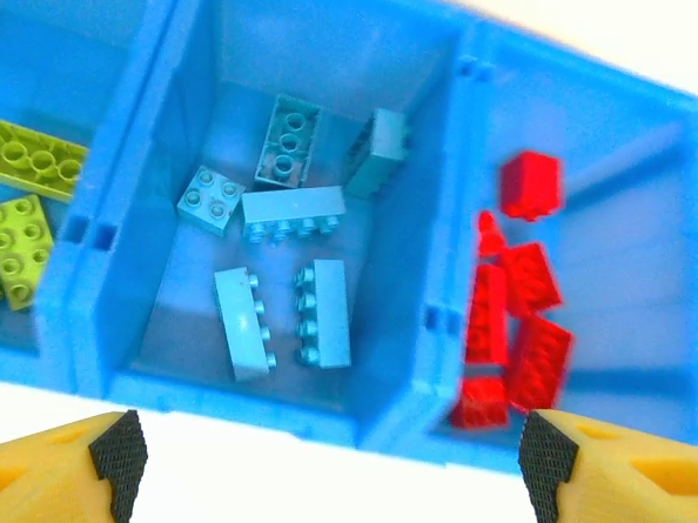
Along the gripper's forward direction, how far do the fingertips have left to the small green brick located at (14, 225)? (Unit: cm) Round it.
~18 centimeters.
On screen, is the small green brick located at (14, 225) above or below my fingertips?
Above.
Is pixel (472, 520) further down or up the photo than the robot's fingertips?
Down.
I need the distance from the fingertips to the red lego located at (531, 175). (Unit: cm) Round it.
~30 centimeters.
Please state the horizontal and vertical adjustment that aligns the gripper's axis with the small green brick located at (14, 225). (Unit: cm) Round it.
Left: 18 centimeters; down: 2 centimeters.
